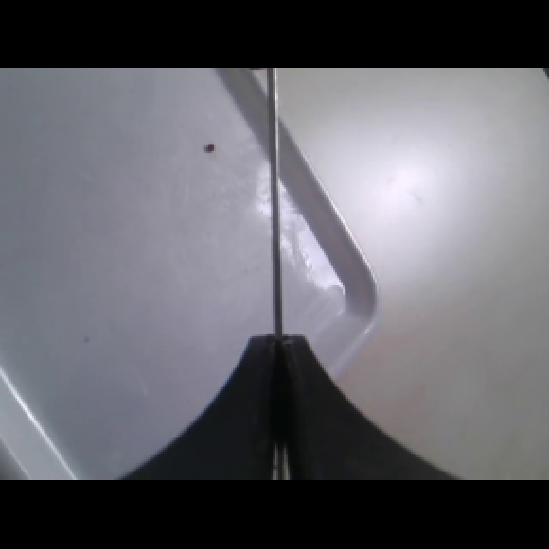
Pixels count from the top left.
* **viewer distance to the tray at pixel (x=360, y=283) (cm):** 24.2
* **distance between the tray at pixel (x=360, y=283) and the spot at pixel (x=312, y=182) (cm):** 6.4
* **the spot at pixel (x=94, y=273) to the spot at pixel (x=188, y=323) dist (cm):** 4.2
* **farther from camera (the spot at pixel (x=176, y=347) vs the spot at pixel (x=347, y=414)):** spot at pixel (x=176, y=347)
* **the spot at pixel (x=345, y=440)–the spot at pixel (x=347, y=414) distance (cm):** 0.9
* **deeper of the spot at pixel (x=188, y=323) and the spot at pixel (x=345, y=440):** spot at pixel (x=188, y=323)
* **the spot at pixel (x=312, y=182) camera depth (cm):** 24.1
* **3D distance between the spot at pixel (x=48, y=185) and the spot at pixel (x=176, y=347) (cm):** 7.9
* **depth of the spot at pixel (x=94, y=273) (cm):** 16.1
